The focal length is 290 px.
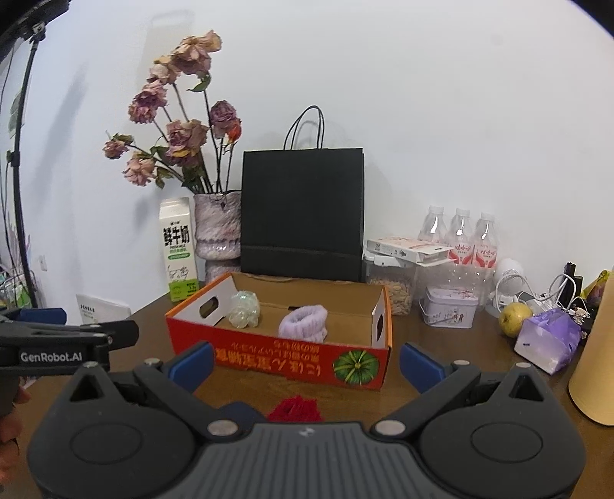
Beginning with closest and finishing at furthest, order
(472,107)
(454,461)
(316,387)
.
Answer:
(454,461)
(316,387)
(472,107)

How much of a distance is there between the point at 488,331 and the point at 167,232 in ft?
2.33

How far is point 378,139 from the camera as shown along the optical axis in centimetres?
56.4

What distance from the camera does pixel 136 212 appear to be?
2.553 ft

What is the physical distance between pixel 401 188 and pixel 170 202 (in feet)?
1.70

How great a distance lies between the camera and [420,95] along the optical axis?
505 millimetres

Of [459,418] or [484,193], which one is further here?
[484,193]

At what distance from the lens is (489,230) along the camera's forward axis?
0.53 meters

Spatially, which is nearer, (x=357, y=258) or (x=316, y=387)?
(x=316, y=387)

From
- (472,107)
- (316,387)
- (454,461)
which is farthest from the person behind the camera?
(472,107)

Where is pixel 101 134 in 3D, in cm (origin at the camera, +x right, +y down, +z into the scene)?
(-74.4, -51.3, 72.5)

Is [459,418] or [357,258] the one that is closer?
[459,418]

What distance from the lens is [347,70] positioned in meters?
0.52

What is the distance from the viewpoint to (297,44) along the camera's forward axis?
522 mm

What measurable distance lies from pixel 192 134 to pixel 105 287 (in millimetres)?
817

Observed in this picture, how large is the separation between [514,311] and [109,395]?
1.921ft

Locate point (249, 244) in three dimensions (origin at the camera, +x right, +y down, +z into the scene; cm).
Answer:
(-12.5, -7.0, 59.5)

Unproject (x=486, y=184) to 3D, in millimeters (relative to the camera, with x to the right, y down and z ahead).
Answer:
(404, -210, 529)

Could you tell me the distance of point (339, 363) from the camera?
34.7cm

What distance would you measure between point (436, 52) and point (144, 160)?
2.269 ft

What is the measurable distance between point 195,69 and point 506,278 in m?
0.72

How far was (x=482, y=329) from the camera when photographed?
1.626 ft

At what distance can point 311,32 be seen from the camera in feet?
1.65
